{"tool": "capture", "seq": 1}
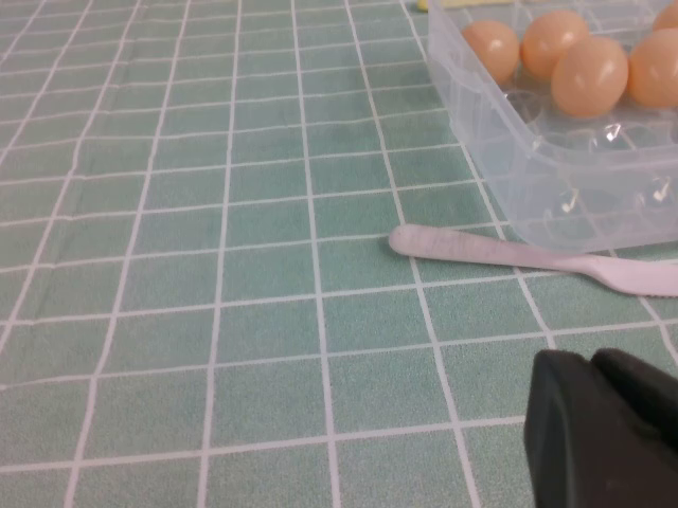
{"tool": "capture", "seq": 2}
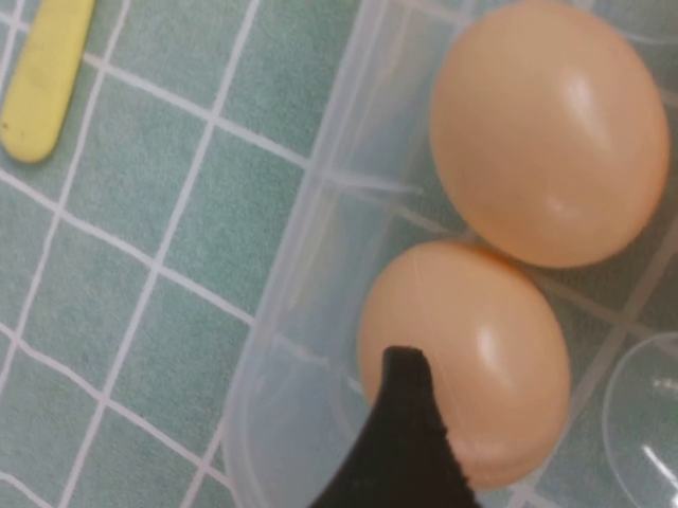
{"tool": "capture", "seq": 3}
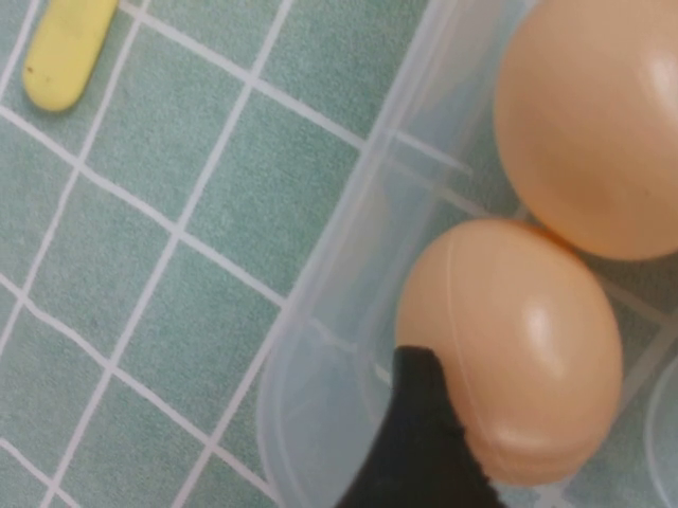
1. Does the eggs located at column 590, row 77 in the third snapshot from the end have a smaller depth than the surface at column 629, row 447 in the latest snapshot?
Nope.
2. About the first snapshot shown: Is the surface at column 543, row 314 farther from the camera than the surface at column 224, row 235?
Nope.
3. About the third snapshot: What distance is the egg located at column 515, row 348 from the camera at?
About 10.8cm.
